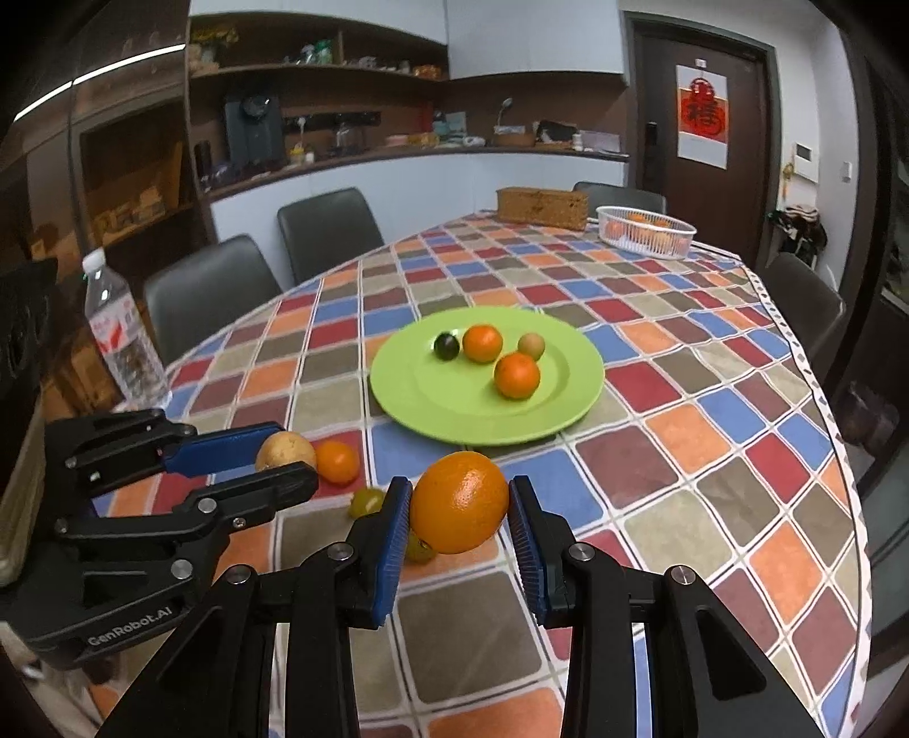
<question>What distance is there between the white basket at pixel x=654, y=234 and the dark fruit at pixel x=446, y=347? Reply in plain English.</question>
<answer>59.6 cm</answer>
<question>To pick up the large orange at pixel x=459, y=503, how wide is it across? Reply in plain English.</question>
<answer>Somewhere near 3.2 cm.</answer>
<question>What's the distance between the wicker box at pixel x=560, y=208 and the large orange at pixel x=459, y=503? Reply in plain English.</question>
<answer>Estimated: 92.4 cm.</answer>
